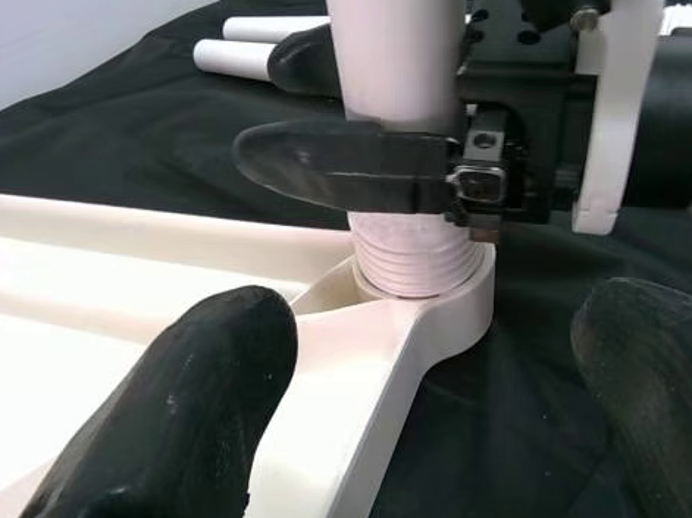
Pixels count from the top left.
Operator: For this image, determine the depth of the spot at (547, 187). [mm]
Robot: 163 millimeters.
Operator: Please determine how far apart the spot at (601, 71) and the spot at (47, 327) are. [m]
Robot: 0.272 meters.
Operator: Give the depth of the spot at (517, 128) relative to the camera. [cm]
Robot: 16.0 centimeters.
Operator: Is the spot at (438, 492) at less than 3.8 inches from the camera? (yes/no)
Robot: No.
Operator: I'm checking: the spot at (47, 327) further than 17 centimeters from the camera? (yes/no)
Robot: Yes.
